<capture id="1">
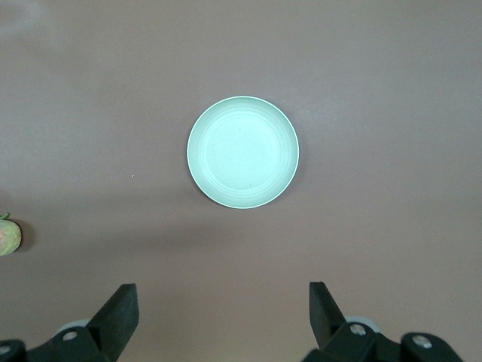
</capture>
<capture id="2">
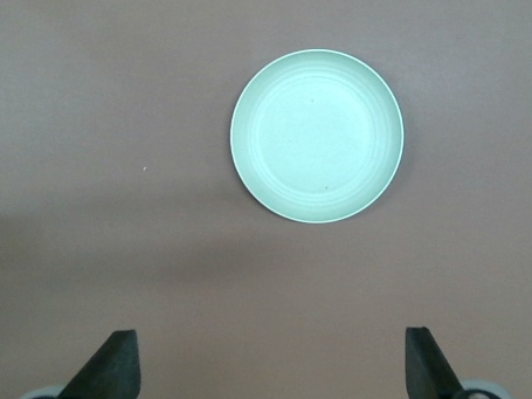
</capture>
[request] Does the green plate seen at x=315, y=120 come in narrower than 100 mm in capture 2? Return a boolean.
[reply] False
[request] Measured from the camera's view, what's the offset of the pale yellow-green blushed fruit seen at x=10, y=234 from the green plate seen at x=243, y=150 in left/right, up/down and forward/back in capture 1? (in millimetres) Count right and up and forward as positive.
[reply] (-474, -172, -20)
